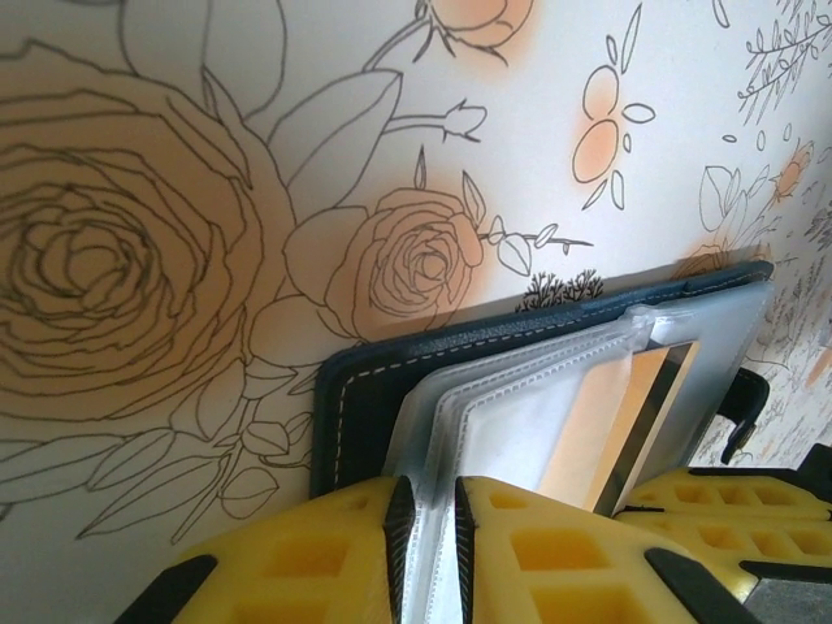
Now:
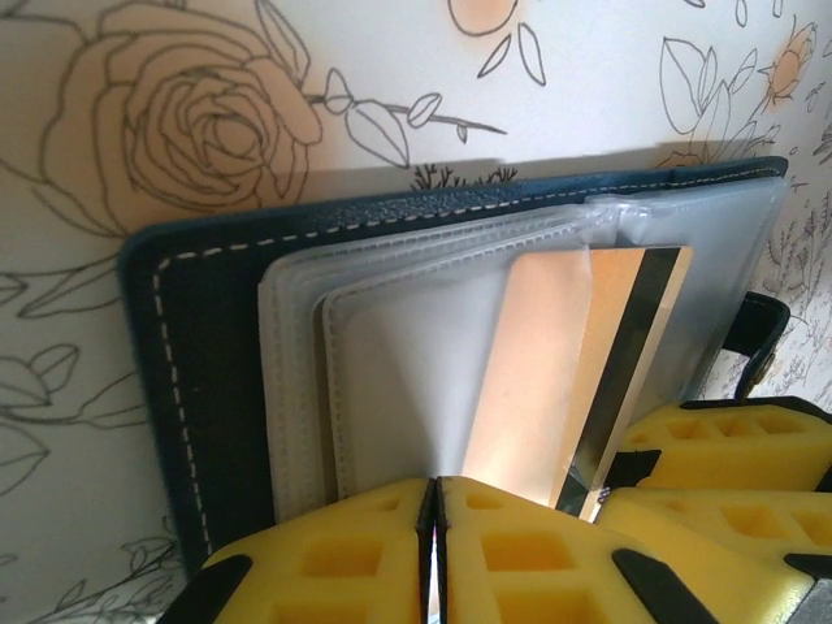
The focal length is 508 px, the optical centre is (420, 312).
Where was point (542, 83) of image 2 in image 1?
[621, 208]
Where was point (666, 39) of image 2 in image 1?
[707, 167]
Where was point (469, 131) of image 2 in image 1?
[570, 247]
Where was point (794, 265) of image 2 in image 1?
[782, 322]
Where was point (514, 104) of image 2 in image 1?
[601, 225]
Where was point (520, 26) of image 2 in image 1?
[614, 172]
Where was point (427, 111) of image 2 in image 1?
[547, 236]
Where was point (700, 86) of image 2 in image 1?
[726, 196]
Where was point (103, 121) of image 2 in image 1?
[364, 264]
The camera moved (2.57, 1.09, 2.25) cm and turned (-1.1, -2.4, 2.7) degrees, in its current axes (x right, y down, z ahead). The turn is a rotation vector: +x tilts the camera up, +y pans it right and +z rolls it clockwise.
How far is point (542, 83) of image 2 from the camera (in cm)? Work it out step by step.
In image 1: (621, 208)
Lens distortion: small
Corrected for the turn = (621, 208) rotated by (1.1, 2.4, -2.7) degrees = (641, 186)
Disparity in y = 186 - 83 = 103 px
Pixels from centre = 186 - 312 = -126 px
Depth = (focal length * move down - pixels from centre * move ahead) / disparity = (508 * 1.09 - (-126) * 2.25) / 103 = (553.72 - (-283.5)) / 103 = 837.22 / 103 = 8.1 cm
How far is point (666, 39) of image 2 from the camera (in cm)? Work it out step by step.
In image 1: (707, 167)
Lens distortion: small
Corrected for the turn = (707, 167) rotated by (1.1, 2.4, -2.7) degrees = (730, 138)
Disparity in y = 138 - 39 = 99 px
Pixels from centre = 138 - 312 = -174 px
Depth = (focal length * move down - pixels from centre * move ahead) / disparity = (508 * 1.09 - (-174) * 2.25) / 99 = (553.72 - (-391.5)) / 99 = 945.22 / 99 = 9.5 cm
